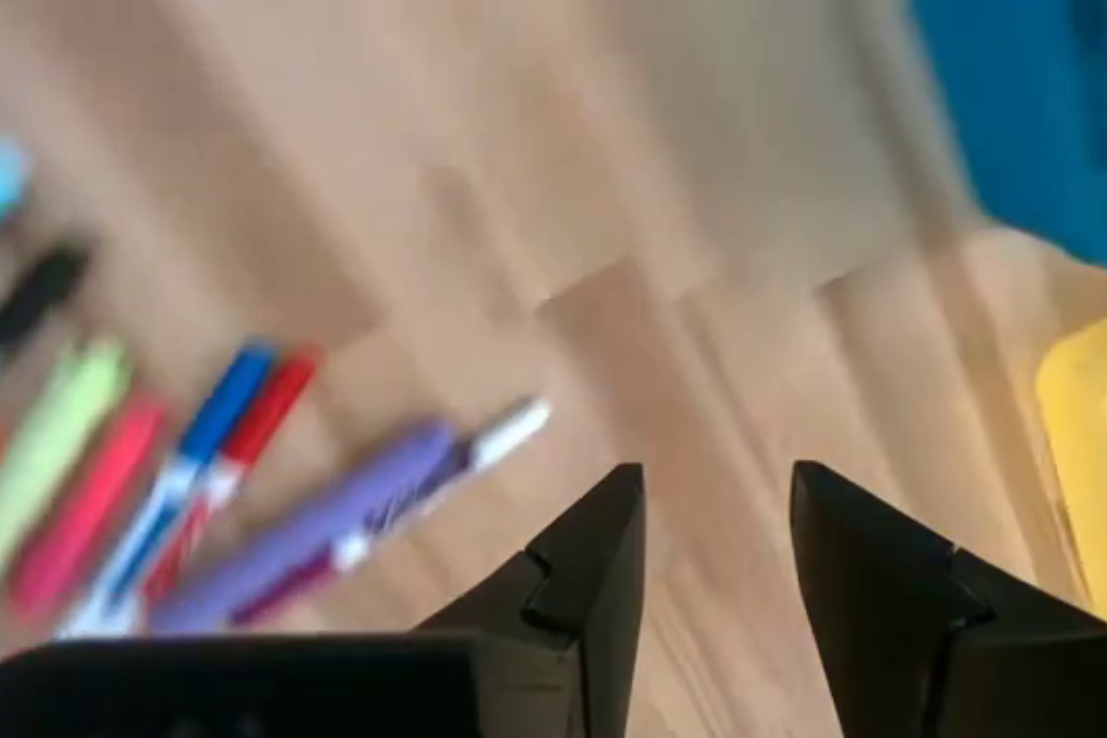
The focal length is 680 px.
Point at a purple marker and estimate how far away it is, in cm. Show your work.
Pixel: (314, 548)
Endpoints: (327, 488), (369, 550)
Apparent span = √((369 − 327)² + (550 − 488)²) = 75 px
Real span ≈ 2.7 cm
Distance from the camera = focal length × real span / apparent span = 680 × 2.7 / 75 = 24.5 cm
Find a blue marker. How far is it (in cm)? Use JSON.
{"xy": [106, 608], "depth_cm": 23.4}
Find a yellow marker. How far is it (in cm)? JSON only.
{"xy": [90, 380], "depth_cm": 20.7}
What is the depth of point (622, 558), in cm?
7.8
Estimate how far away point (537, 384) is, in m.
0.247
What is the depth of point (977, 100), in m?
0.221
